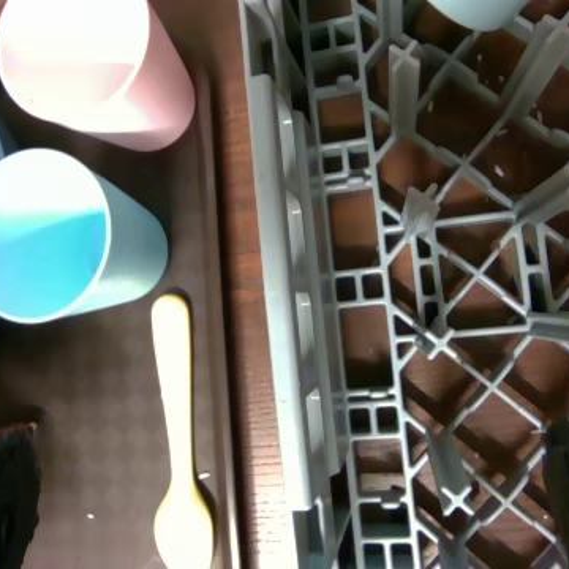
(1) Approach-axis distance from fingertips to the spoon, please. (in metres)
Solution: approx. 0.128m
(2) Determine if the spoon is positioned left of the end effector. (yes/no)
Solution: yes
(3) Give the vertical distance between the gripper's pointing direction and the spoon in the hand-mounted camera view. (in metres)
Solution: down 0.169m
